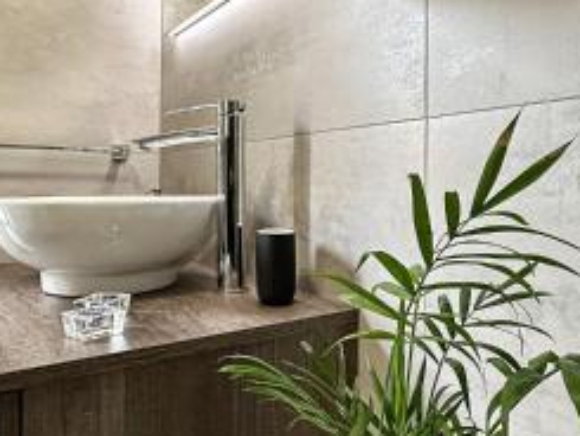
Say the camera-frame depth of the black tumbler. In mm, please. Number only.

911

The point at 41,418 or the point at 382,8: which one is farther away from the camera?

point at 382,8

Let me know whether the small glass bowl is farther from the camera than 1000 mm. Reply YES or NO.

NO

